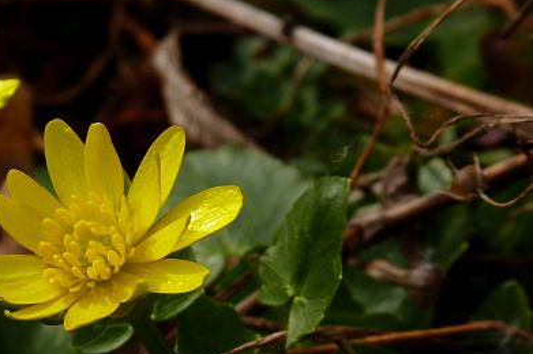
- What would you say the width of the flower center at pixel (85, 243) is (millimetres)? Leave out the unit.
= 12
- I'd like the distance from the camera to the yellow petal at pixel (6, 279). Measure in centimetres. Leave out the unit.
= 15.9
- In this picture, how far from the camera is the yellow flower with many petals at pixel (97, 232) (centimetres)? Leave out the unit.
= 16.1
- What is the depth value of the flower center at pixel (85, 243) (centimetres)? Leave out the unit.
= 16.1
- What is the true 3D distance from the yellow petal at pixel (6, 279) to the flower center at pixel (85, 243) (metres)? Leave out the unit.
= 0.009
